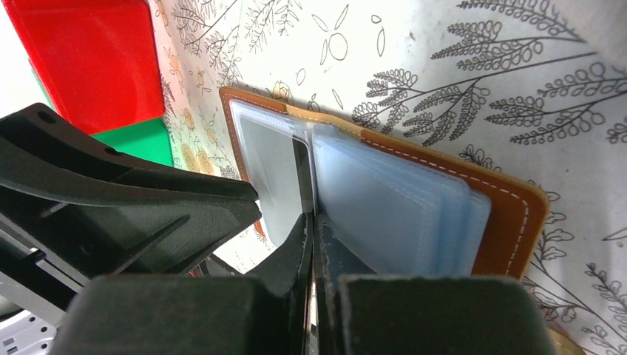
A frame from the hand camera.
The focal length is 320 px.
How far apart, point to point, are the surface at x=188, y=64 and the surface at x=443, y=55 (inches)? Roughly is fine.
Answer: ~7 in
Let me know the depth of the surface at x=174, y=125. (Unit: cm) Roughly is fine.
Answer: ~29 cm
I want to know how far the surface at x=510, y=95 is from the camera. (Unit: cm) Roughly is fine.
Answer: ~8 cm
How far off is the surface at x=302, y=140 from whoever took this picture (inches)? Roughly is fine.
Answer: ~5 in
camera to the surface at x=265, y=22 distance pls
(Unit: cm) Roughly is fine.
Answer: ~14 cm
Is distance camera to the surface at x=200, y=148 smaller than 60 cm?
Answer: yes
